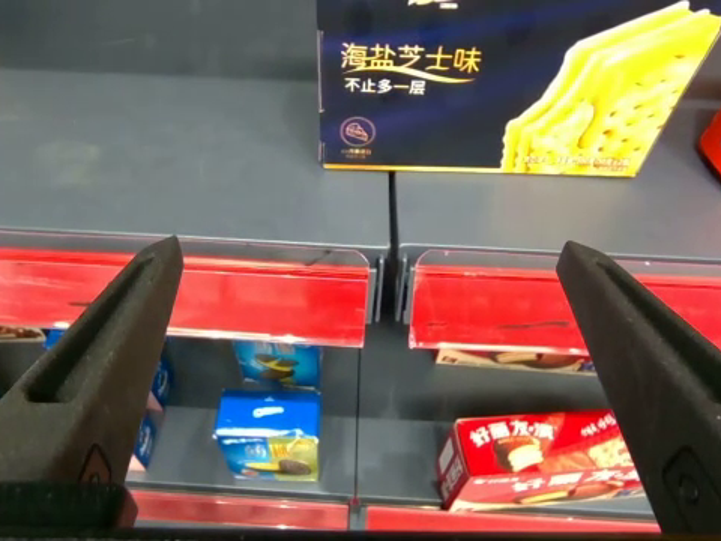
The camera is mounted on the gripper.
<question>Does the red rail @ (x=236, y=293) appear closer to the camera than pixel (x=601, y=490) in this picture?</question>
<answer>Yes.</answer>
